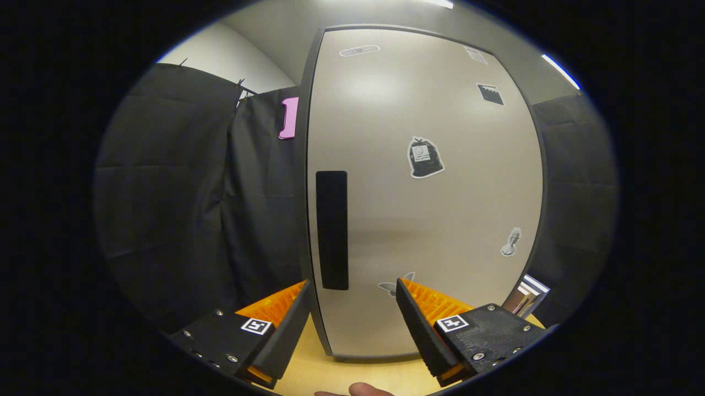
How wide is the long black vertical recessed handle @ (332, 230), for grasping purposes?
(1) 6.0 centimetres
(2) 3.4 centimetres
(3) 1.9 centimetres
2
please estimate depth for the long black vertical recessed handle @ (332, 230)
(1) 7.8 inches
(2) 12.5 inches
1
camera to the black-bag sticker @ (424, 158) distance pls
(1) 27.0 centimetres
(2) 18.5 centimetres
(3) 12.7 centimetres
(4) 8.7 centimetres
2
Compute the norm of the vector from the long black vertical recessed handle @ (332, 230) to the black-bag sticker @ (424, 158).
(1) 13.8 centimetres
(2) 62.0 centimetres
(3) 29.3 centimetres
1
